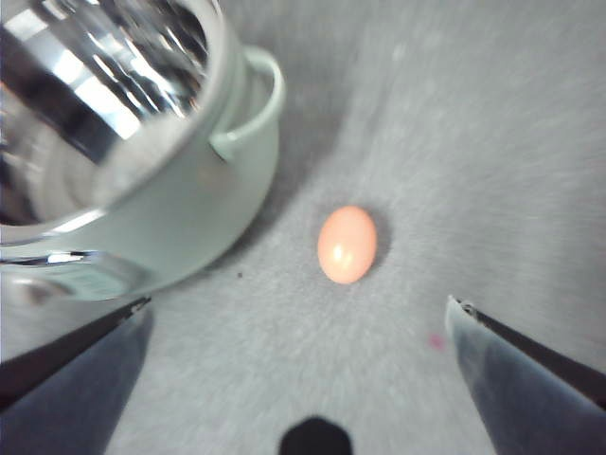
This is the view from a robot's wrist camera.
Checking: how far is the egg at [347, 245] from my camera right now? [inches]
About 11.9 inches.
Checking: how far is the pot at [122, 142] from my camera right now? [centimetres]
About 40.0 centimetres.
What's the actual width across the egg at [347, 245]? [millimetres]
About 44 millimetres.
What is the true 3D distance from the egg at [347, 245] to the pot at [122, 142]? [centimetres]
About 24.2 centimetres.
